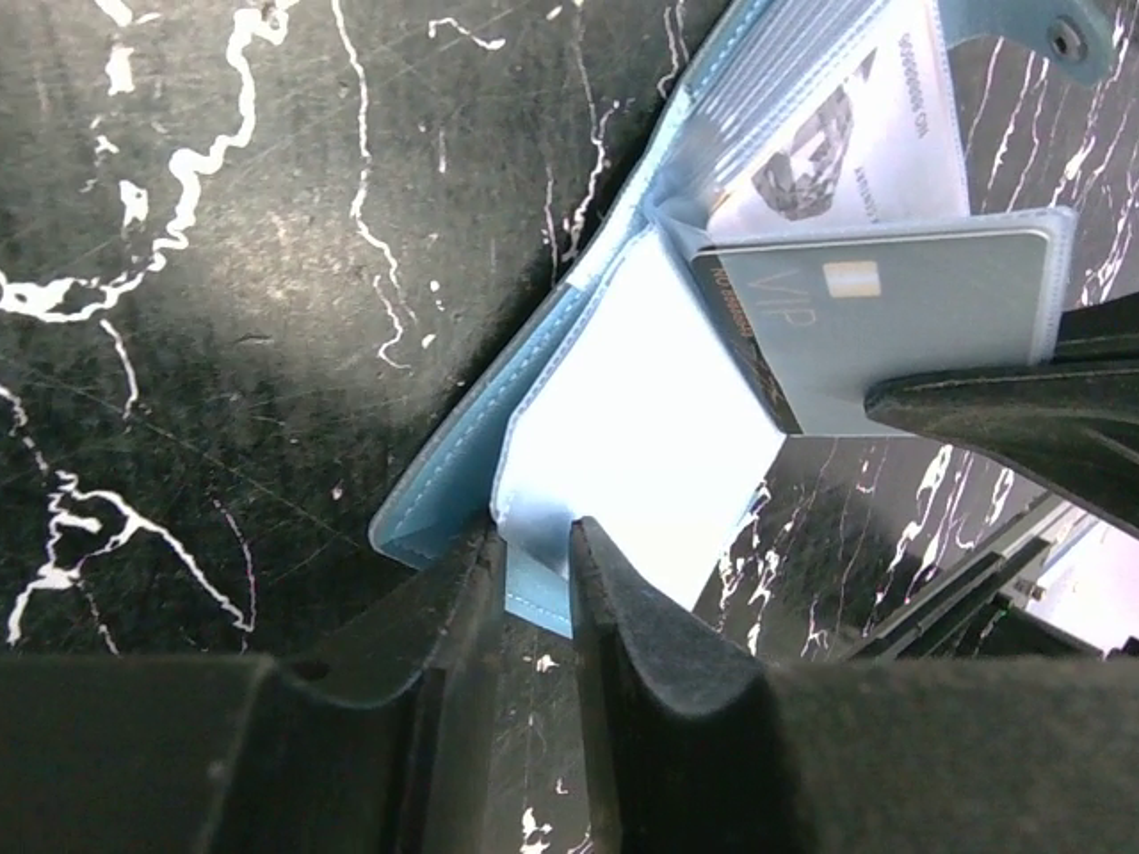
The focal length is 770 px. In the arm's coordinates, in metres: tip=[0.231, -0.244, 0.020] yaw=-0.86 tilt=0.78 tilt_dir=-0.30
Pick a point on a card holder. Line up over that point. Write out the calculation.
Card holder: at (440, 493)
Where the gripper would land: (532, 525)
Offset right in the image ≈ -0.016 m
Offset up in the image ≈ 0.012 m
Image right, in the arm's axes = (cos(yaw), sin(yaw)) = (cos(-0.86), sin(-0.86)) = (0.652, -0.758)
Image up, in the arm's axes = (-sin(yaw), cos(yaw)) = (0.758, 0.652)
Move = offset right × image right + offset up × image up = -0.016 × (0.652, -0.758) + 0.012 × (0.758, 0.652) = (-0.001, 0.020) m
Target = tip + move = (0.231, -0.244) + (-0.001, 0.020) = (0.230, -0.224) m
Distance to move = √((-0.001)² + 0.020²) = 0.02002 m
Lined up before moving (within 0.02 m)? 0.02002 ≥ 0.02, so no
